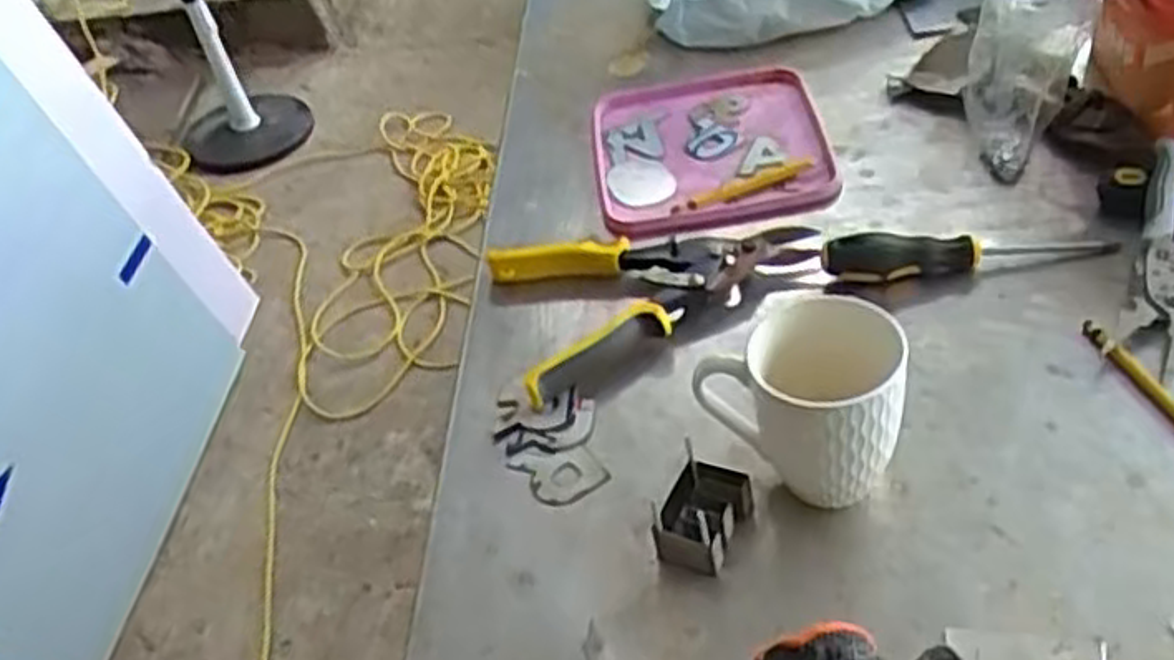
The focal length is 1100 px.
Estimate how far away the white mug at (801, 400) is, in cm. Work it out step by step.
Edge pixels: (709, 355), (863, 500)
Real size across the line of sight ≈ 12.0 cm
Apparent size = √((863 - 709)² + (500 - 355)²) = 212 px
Distance = focal length · real size / apparent size = 1100 · 12.0 / 212 = 62.3 cm
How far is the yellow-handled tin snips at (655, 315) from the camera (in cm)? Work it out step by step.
Edge pixels: (527, 403), (817, 232)
Real size across the line of sight ≈ 23.7 cm
Apparent size = √((817 - 527)² + (403 - 232)²) = 337 px
Distance = focal length · real size / apparent size = 1100 · 23.7 / 337 = 77.4 cm
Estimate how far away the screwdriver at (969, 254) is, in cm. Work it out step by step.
Edge pixels: (820, 252), (1115, 252)
Real size across the line of sight ≈ 20.5 cm
Apparent size = 1115 - 820 = 295 px
Distance = focal length · real size / apparent size = 1100 · 20.5 / 295 = 76.4 cm
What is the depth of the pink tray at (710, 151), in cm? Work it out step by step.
Edge pixels: (594, 178), (829, 139)
Real size across the line of sight ≈ 19.5 cm
Apparent size = √((829 - 594)² + (178 - 139)²) = 238 px
Distance = focal length · real size / apparent size = 1100 · 19.5 / 238 = 90.1 cm
